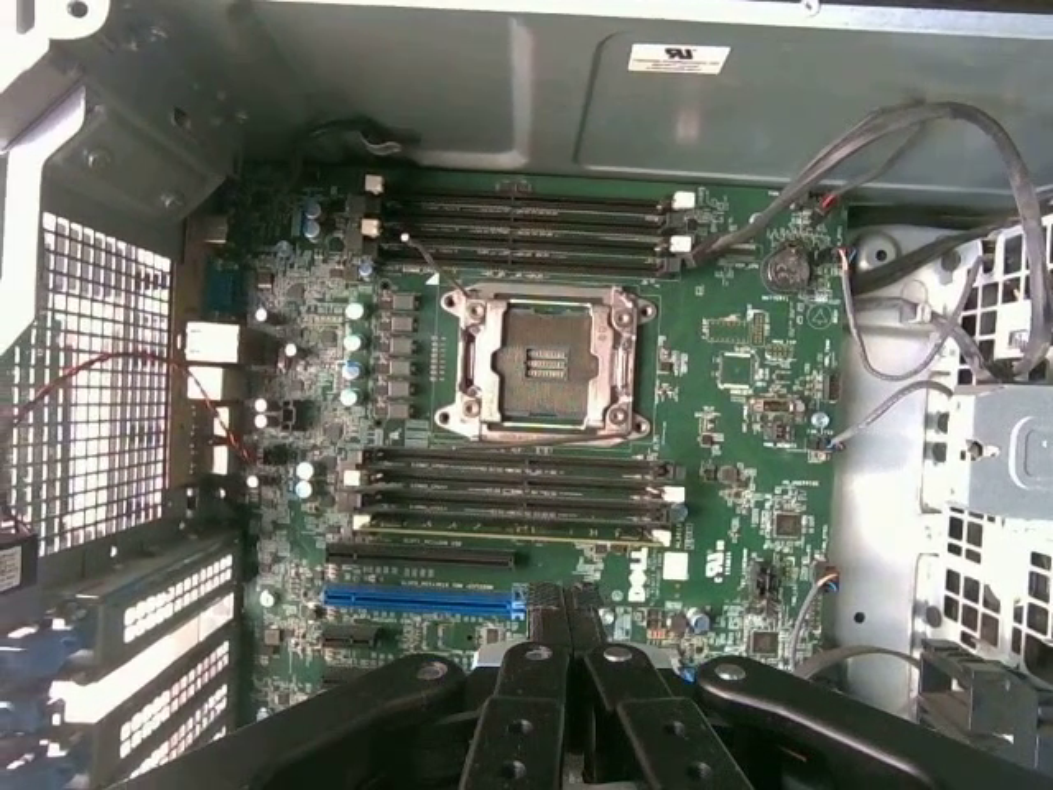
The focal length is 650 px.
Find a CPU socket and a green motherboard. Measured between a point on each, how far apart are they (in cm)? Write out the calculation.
CPU socket: pixel (547, 353), depth ≈ 31.2 cm
Green motherboard: pixel (514, 399), depth ≈ 31.2 cm
Difference across the image ≈ 2.7 cm
Depth difference = 31.2 − 31.2 = 0.0 cm
Total distance = √(difference across the image² + depth difference²) = √(2.7² + 0.0²) = 2.7 cm
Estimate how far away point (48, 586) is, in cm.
20.9
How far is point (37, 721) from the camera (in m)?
0.204
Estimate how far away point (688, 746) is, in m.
0.077
